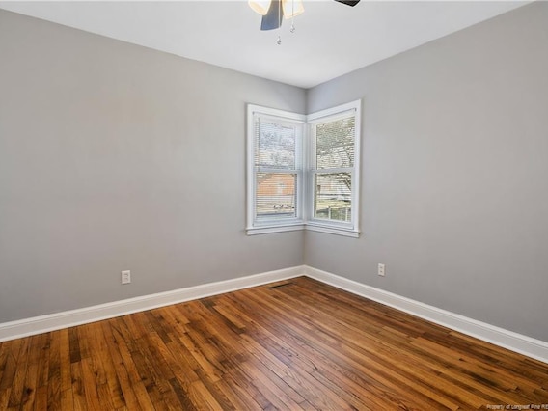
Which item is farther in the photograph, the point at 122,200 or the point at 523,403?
the point at 122,200

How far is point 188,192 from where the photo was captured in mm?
3286

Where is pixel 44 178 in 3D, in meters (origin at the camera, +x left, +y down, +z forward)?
(1.92, -0.22, 2.57)

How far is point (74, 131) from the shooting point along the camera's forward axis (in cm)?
268

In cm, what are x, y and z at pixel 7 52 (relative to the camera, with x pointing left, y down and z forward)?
(209, -120, 241)

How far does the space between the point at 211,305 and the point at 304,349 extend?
124 centimetres

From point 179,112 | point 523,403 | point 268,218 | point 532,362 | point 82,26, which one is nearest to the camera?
point 523,403

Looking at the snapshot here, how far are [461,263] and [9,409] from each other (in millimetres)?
3291

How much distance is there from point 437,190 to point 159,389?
2.69 m

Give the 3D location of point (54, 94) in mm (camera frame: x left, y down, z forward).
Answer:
(1850, -941, 2588)

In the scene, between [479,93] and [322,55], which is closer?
[479,93]

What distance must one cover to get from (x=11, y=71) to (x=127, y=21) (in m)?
0.99

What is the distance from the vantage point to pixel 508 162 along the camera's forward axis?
2.27 meters

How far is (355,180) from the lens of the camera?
3.49 metres

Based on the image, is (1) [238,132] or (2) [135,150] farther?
(1) [238,132]

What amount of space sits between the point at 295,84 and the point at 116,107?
7.24ft

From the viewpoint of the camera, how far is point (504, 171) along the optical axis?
230cm

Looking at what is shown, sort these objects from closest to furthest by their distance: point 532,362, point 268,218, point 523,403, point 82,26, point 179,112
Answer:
point 523,403 → point 532,362 → point 82,26 → point 179,112 → point 268,218

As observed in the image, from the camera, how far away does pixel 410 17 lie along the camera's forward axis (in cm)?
238

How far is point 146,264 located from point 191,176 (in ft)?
3.36

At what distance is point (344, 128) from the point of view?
368 centimetres

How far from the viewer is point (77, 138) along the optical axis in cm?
269

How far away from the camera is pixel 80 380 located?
196 cm
